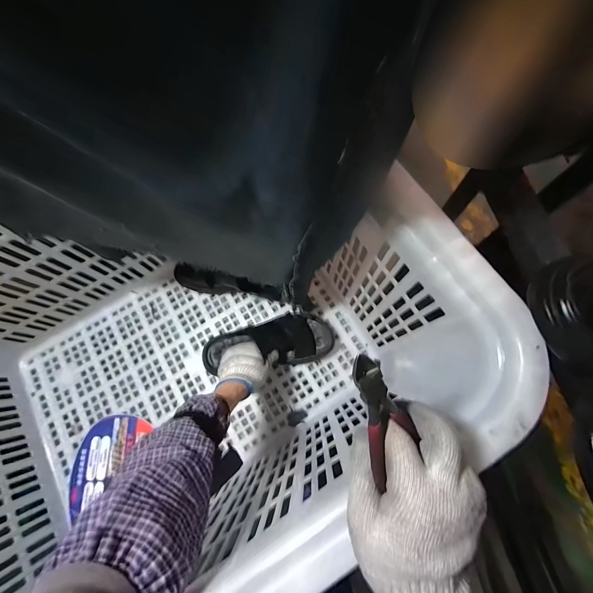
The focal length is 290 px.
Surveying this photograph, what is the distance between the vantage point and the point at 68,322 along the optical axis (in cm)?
72.9

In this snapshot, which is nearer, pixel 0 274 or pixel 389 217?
pixel 389 217

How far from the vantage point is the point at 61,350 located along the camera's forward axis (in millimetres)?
719

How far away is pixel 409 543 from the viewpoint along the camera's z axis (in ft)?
0.559

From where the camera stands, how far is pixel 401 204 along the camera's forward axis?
30.1 cm

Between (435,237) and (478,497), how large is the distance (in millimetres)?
216

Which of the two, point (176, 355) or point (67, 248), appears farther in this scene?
point (176, 355)

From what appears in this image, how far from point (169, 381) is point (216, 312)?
7.10 inches

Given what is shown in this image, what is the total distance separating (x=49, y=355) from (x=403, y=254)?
2.686 feet

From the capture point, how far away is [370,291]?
500 mm

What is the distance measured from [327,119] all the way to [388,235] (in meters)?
0.195

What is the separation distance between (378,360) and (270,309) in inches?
10.70

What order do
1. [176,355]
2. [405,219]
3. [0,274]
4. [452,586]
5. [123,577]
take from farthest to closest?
[176,355] → [0,274] → [405,219] → [123,577] → [452,586]

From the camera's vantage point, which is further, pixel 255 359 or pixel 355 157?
pixel 255 359

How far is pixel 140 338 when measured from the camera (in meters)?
0.713

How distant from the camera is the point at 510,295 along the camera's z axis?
25.2cm

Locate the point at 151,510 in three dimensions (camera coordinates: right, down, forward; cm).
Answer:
(-11.7, 17.3, 24.9)

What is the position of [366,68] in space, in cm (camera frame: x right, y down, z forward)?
(3.5, -11.5, 14.2)

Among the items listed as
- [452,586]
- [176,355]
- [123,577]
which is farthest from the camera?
[176,355]

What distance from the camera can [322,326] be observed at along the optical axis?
64.2cm

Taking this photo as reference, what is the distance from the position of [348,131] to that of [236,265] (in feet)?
1.141

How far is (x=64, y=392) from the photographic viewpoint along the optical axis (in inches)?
27.24

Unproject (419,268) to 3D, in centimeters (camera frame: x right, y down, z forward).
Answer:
(14.1, -3.2, 32.6)
